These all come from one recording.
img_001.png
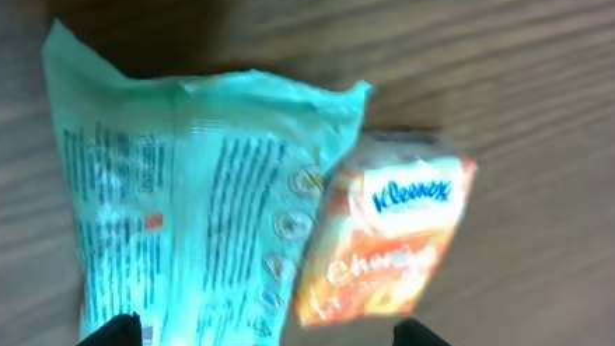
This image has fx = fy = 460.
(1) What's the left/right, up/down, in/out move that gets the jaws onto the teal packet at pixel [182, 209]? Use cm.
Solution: The three-part move needed to put the fingertips on the teal packet at pixel [182, 209] is 2.4 centimetres to the left, 1.0 centimetres up and 3.7 centimetres forward.
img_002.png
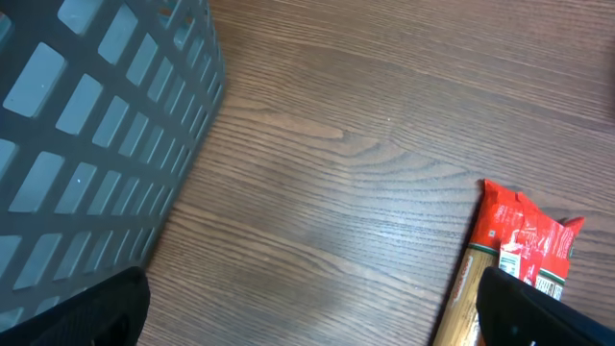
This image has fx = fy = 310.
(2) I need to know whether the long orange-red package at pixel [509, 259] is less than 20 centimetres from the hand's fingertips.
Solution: no
